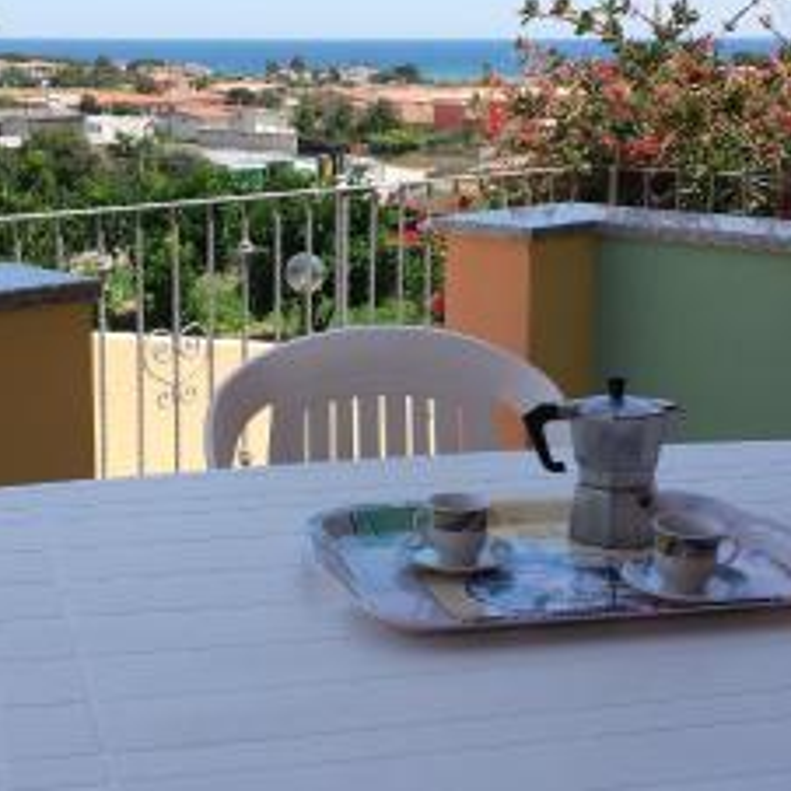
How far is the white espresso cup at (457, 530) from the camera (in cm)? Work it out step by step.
Opposite edges: (457, 491), (457, 570)
Actual size ≈ 7.3 cm
Size in the image = 570 − 491 = 79 px
Focal length ≈ 1590 px
Depth = focal length × actual size ÷ size in the image = 1590 × 7.3 ÷ 79 = 146.9 cm
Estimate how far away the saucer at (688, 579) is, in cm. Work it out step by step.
Opposite edges: (619, 575), (758, 587)
Actual size ≈ 12.3 cm
Size in the image = √((758 − 619)² + (587 − 575)²) = 140 px
Depth = focal length × actual size ÷ size in the image = 1590 × 12.3 ÷ 140 = 139.7 cm
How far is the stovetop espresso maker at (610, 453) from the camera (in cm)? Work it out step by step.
Opposite edges: (611, 376), (611, 550)
Actual size ≈ 16.5 cm
Size in the image = 550 − 376 = 174 px
Depth = focal length × actual size ÷ size in the image = 1590 × 16.5 ÷ 174 = 150.8 cm
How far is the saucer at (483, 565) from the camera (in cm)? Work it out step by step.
Opposite edges: (406, 560), (510, 552)
Actual size ≈ 9.6 cm
Size in the image = √((510 − 406)² + (560 − 552)²) = 104 px
Depth = focal length × actual size ÷ size in the image = 1590 × 9.6 ÷ 104 = 146.8 cm
